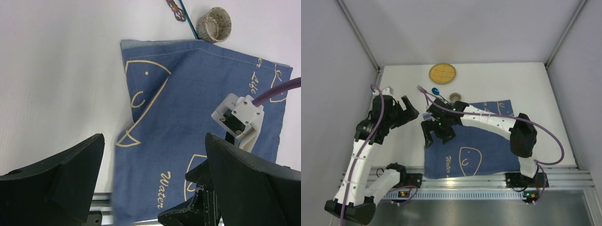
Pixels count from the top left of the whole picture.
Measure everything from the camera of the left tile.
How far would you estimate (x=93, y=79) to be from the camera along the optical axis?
0.34 metres

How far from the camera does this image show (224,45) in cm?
45.5

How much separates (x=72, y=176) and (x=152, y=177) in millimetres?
341

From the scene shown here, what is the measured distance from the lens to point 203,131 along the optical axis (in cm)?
45.4

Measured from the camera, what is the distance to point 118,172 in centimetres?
37.9

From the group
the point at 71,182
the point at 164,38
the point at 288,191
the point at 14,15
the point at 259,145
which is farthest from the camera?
the point at 259,145

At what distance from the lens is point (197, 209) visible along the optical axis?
0.20 m

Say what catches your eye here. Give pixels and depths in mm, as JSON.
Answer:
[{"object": "placemat", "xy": [188, 109], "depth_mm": 431}, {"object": "cup", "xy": [215, 24], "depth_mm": 428}]

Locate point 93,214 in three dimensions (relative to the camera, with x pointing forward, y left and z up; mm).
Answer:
(362, 120, -200)

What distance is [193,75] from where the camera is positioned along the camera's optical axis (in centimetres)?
42.7

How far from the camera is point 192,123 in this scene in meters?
0.44

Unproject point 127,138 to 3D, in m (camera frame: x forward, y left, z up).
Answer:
(0.379, 0.052, -0.052)

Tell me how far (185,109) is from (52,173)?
37.2 centimetres

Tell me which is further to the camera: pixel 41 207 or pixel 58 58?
pixel 58 58

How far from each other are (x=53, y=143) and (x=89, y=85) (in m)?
0.12

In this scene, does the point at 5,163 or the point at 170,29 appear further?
the point at 170,29

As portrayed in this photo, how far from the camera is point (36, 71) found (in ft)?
1.00

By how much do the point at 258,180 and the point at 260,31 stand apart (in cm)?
55.9
